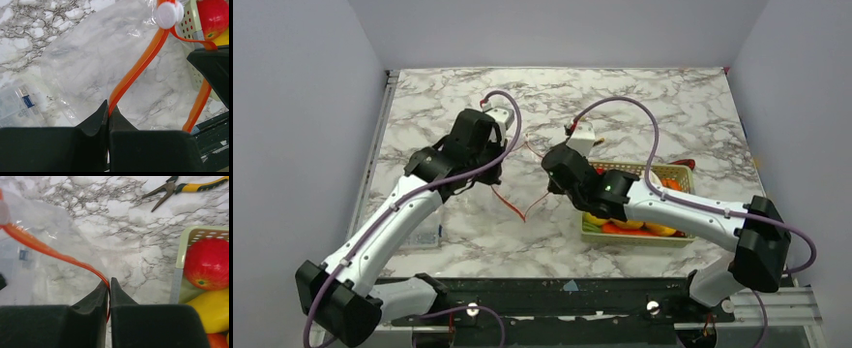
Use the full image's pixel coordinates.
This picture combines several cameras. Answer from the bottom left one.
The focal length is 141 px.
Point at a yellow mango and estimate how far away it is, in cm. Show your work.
Pixel: (213, 308)
Edge pixels: (206, 291), (213, 333)
Size in the image = sqrt((213 - 206)^2 + (333 - 291)^2) = 43 px
Real size: about 6.3 cm
Distance from the camera = focal length * real size / size in the image = 141 * 6.3 / 43 = 20.7 cm
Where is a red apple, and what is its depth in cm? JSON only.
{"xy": [208, 263], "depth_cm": 19.4}
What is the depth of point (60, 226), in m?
0.372
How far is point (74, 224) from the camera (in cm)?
36.0
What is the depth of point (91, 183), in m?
0.354
